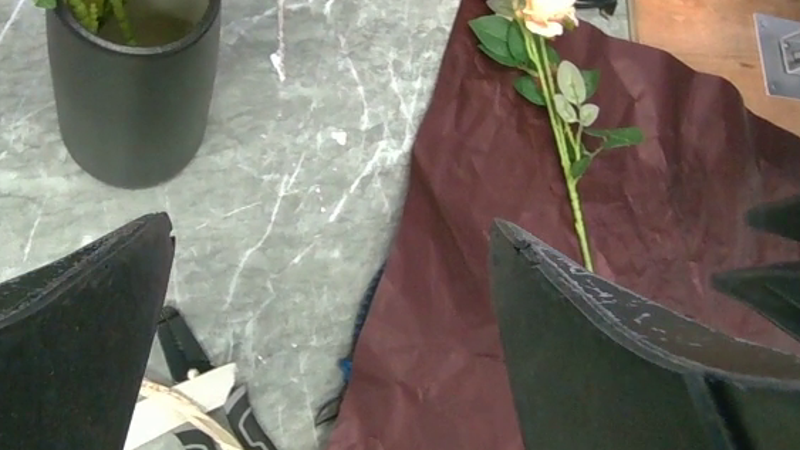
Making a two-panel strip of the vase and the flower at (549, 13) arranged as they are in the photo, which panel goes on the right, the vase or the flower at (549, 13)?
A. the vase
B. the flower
B.
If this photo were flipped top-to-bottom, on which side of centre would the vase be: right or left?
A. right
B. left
B.
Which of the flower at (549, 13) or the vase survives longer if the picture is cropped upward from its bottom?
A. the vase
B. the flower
B.
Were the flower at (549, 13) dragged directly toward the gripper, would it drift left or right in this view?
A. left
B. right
A.
